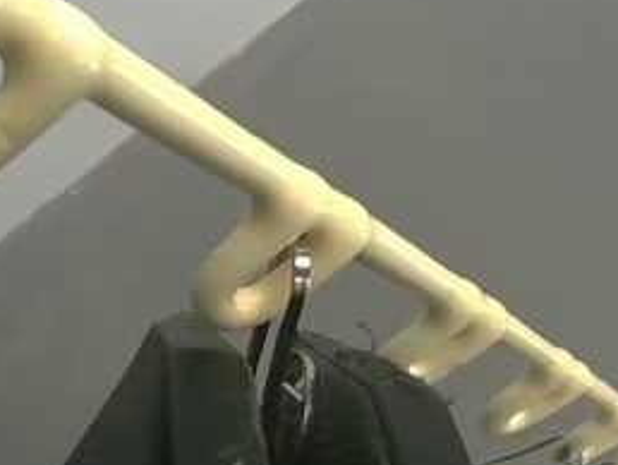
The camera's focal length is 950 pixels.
* **the metal clip z distance from camera (mm):** 100
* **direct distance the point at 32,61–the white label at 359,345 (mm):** Not in the image
